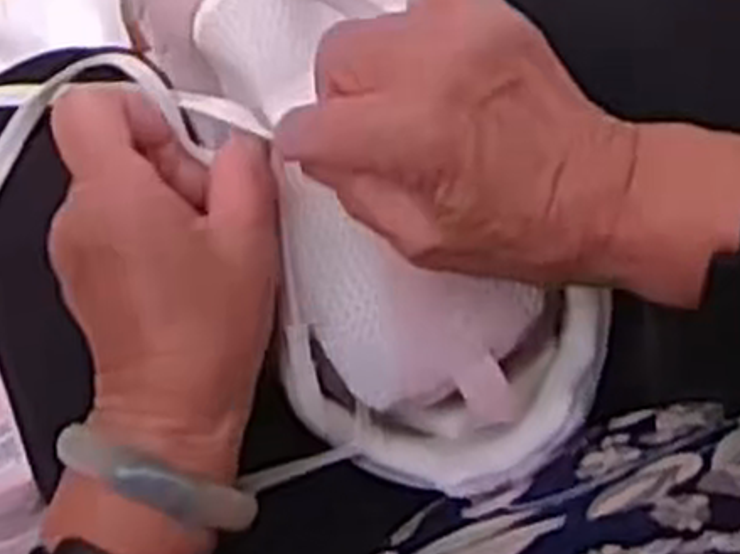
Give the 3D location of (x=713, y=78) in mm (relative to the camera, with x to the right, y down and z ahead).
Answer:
(139, -80, 540)

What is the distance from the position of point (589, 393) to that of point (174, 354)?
15.5 centimetres

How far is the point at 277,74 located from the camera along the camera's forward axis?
0.470 meters

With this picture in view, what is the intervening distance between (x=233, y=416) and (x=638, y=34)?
238 millimetres

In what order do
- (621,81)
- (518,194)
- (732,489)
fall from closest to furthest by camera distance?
(518,194) → (732,489) → (621,81)

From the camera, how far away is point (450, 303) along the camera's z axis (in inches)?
18.14

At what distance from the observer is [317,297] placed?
46.3cm

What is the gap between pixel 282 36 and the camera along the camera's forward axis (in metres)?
0.468

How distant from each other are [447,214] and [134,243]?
9.8cm

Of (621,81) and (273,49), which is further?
(621,81)

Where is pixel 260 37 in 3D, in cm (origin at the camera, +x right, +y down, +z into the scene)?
(-3.8, -8.4, 46.7)

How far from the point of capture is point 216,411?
0.422 meters

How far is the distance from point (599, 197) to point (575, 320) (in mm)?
95

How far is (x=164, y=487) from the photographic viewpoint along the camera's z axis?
0.414 m

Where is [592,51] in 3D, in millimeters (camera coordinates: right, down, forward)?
(92, -93, 551)

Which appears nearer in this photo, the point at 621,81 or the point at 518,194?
the point at 518,194

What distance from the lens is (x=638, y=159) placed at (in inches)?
15.92

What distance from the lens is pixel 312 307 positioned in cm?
46.4

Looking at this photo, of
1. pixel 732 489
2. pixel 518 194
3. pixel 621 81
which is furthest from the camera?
pixel 621 81

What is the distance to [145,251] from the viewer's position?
1.366 ft

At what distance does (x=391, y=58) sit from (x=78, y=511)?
16.8cm

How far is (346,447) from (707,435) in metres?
0.124
